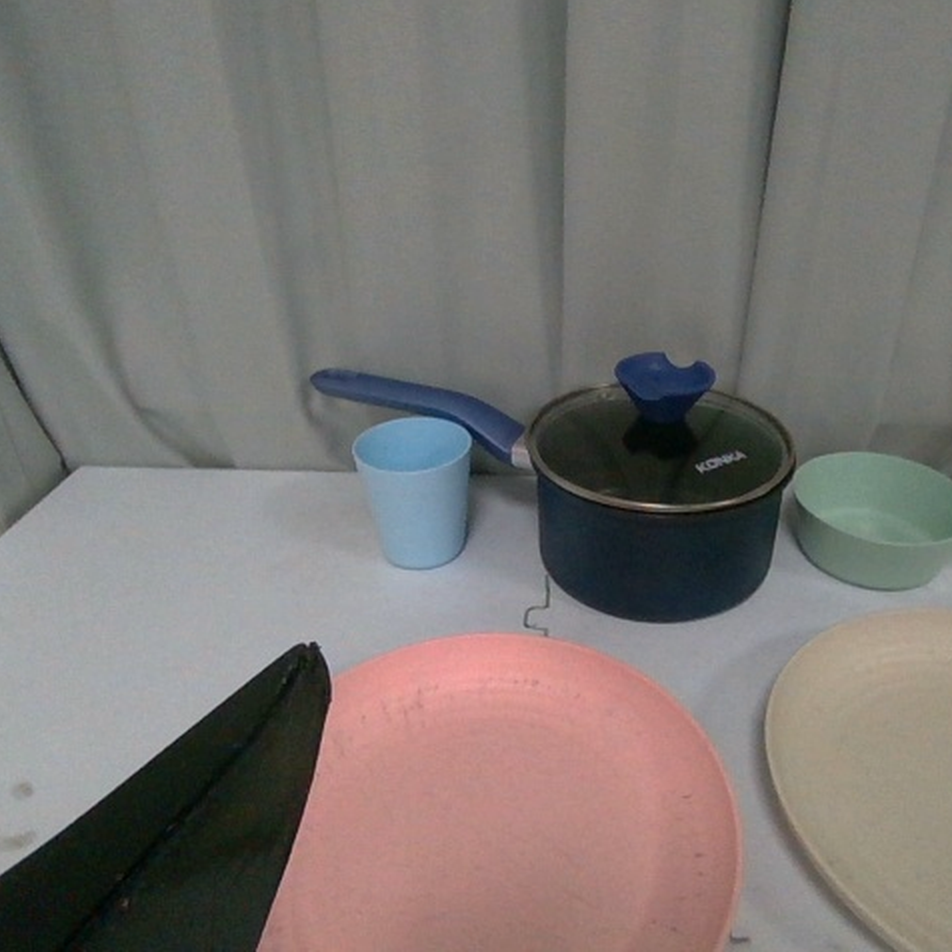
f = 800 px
Question: If this shot were printed on clear film and looked at from the front, would the lid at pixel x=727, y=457 appear on the right or left of the light blue cup?
A: left B: right
Answer: B

Question: Using only one horizontal arrow key, which one, right or left, walks a crosshair from the lid onto the light blue cup?
A: right B: left
Answer: B

Question: Turned upside down by a half turn, would the image show the cream plate at pixel x=881, y=777 in its right half?
A: no B: yes
Answer: A

Question: Ignoring the half of the frame that the part of the cream plate at pixel x=881, y=777 is missing from, which half remains to look at, right or left?
A: left B: right
Answer: B

